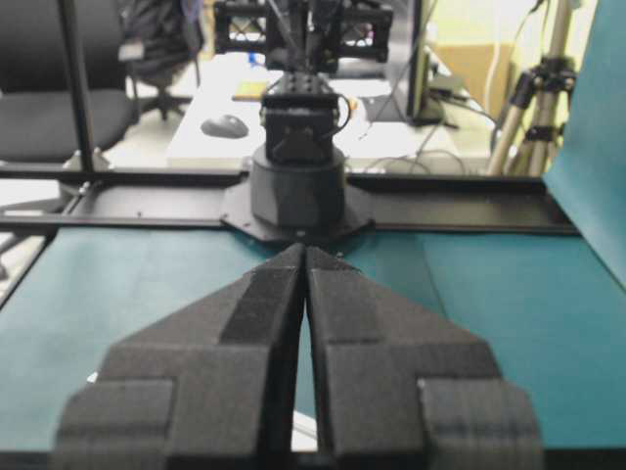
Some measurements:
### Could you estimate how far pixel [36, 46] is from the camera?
About 1840mm

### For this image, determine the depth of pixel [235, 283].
About 122mm

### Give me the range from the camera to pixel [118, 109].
About 1857mm

